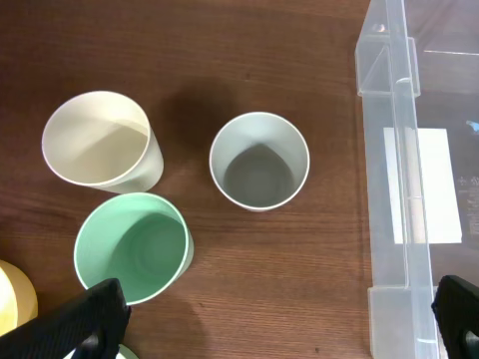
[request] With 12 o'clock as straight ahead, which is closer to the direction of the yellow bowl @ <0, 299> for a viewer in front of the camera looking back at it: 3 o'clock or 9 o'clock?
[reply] 3 o'clock
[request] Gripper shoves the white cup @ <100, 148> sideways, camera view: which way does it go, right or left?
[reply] left
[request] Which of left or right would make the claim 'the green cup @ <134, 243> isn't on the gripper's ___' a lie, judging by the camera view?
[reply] left
